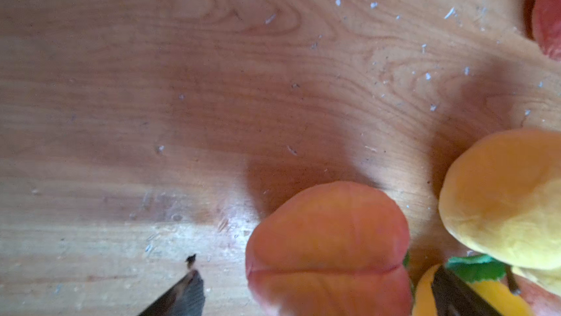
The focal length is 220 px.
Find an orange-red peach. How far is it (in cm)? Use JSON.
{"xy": [328, 265], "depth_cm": 7.5}
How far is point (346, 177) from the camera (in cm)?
12.9
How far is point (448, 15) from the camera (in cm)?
11.8
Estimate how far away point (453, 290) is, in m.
0.08
